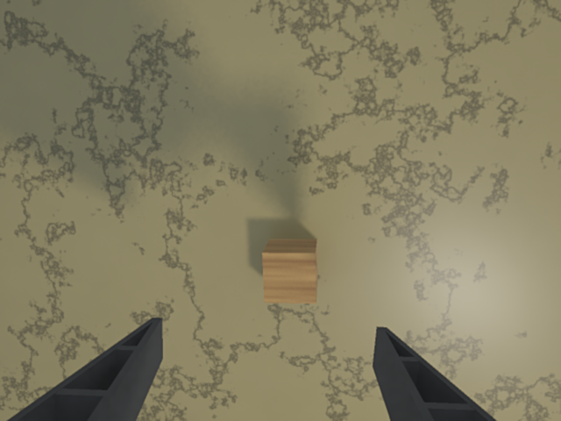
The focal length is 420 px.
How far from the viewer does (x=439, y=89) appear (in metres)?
0.223

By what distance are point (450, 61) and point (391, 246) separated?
104 mm

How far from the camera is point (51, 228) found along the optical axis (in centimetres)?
26.5

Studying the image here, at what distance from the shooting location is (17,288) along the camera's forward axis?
0.277 metres

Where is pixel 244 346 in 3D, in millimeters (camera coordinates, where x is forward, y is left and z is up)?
(266, 22, -86)

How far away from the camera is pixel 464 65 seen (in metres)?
0.219

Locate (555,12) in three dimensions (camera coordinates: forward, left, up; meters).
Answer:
(0.210, -0.137, 0.099)

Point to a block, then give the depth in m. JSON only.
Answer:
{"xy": [290, 271], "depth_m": 0.223}

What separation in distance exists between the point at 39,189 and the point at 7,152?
0.029 m

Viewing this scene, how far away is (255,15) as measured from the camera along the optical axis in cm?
22.7

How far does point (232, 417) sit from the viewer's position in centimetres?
27.7

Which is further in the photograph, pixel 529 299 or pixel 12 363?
pixel 12 363

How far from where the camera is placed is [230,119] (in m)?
0.239

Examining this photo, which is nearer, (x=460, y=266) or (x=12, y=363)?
(x=460, y=266)

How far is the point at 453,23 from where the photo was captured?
21.6 centimetres

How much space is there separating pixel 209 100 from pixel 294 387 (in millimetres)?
183

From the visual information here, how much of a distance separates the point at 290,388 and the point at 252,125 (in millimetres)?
165

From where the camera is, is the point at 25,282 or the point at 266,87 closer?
the point at 266,87
